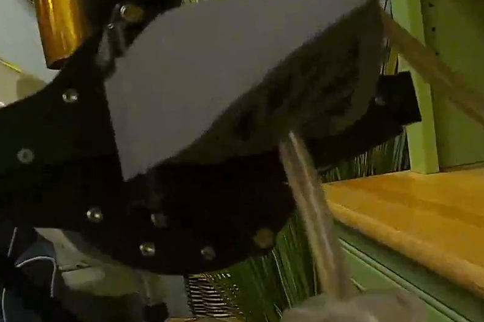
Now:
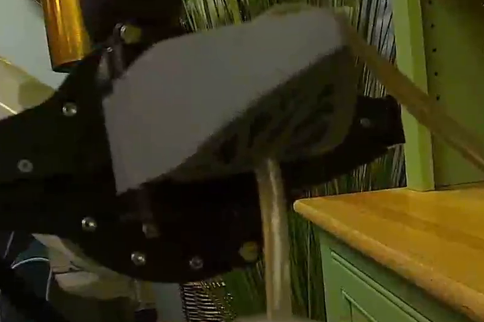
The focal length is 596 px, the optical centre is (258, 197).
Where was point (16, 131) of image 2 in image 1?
[15, 118]
